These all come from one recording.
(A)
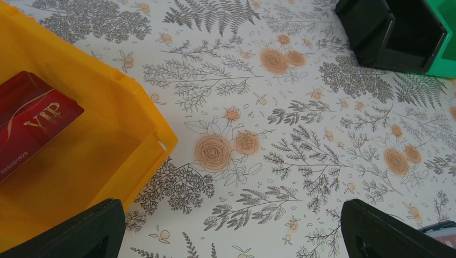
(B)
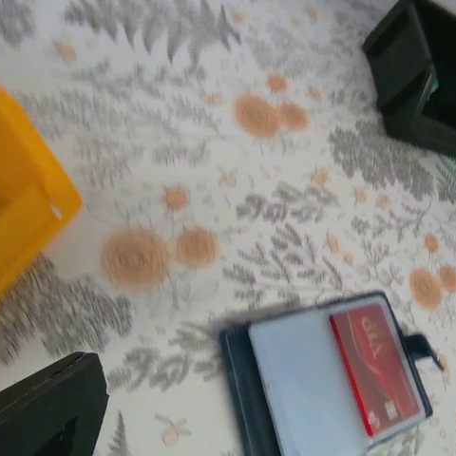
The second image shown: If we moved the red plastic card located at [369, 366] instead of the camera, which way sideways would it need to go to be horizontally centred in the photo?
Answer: left
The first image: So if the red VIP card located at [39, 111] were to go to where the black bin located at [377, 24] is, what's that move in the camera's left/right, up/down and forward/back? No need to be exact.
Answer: right 39 centimeters, up 15 centimeters, forward 16 centimeters
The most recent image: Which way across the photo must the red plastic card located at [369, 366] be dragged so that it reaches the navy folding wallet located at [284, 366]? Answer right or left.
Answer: left
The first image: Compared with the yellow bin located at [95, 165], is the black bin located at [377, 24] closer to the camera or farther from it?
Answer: farther
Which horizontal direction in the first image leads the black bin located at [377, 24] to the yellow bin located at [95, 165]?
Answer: left
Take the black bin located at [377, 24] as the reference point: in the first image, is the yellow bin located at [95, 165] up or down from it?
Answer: down
